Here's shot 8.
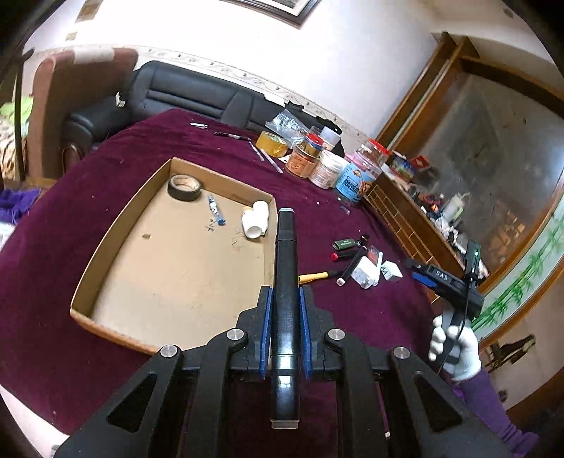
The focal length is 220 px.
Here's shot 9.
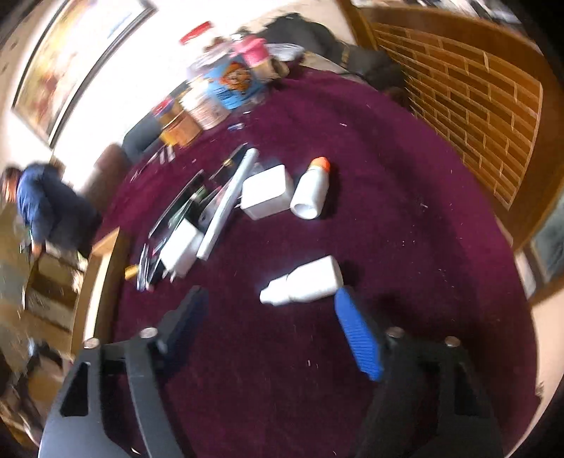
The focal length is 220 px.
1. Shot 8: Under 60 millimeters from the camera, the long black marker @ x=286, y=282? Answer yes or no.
no
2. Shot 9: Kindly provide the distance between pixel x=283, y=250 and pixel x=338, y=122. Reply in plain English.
Close to 186 millimeters.
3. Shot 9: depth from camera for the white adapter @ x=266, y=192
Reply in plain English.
Close to 213 millimeters.
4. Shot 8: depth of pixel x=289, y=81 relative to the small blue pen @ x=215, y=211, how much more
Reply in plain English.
Approximately 1099 millimeters.
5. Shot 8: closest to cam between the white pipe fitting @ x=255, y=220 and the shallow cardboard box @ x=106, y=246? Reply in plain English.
Should be the shallow cardboard box.
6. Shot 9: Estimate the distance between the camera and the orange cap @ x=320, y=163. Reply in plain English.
The orange cap @ x=320, y=163 sits about 205 millimeters away.
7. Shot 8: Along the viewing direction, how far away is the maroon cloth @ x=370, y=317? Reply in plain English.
Somewhere near 342 millimeters.
